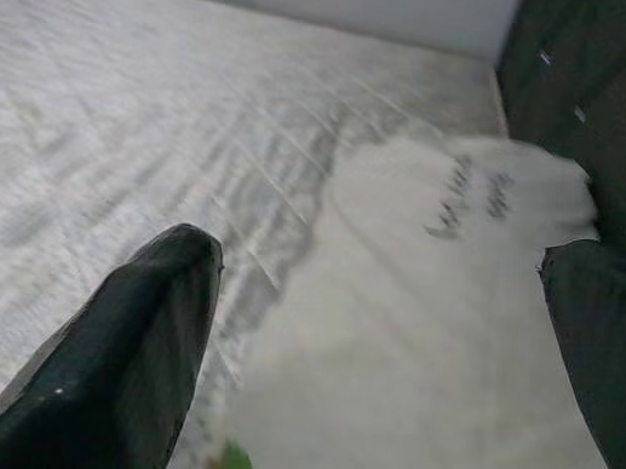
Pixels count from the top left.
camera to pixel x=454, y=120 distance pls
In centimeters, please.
Pixel x=454, y=120 sits about 98.6 centimeters away.
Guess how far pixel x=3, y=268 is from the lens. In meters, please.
0.565 meters.
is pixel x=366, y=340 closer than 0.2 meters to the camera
no
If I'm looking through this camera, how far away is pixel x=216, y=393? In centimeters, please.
47.9 centimeters from the camera.
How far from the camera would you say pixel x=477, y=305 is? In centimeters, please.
The depth is 36.4 centimeters.
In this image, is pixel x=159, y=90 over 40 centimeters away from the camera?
yes
